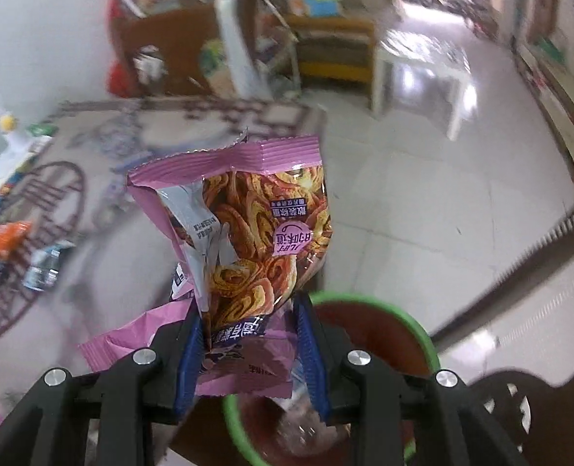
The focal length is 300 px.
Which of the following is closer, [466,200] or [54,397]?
[54,397]

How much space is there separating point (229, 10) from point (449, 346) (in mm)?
686

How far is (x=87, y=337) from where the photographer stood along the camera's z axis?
267 mm

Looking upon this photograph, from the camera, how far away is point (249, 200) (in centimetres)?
10.8

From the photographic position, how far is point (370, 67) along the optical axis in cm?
152.8

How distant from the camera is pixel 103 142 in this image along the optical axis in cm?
50.9

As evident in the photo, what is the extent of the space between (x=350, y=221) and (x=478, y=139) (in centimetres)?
112.1

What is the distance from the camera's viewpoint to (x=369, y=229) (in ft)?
4.04

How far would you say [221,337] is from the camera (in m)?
0.10

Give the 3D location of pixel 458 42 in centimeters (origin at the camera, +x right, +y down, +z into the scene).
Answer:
(216.1, -224.0, 264.2)

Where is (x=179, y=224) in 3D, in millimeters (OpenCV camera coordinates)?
(-36, -3, 95)

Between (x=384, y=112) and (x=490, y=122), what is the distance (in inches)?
32.27

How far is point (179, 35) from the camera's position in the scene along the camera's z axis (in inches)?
20.02

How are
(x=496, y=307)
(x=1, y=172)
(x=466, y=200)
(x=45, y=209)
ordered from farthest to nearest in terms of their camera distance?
(x=466, y=200), (x=1, y=172), (x=45, y=209), (x=496, y=307)

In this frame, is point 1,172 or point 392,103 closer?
point 1,172

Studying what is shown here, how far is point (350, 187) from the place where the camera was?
54.43 inches

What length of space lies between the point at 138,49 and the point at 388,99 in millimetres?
1720

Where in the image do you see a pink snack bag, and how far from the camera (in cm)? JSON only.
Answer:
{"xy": [250, 250], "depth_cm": 10.7}
